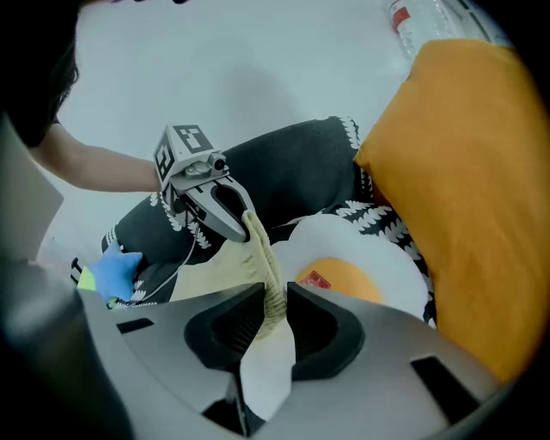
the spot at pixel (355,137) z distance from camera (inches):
12.5
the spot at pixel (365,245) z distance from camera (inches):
7.2
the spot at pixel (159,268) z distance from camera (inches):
17.5
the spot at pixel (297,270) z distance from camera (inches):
7.9
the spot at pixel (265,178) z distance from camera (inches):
14.1
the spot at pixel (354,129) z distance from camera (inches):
12.4
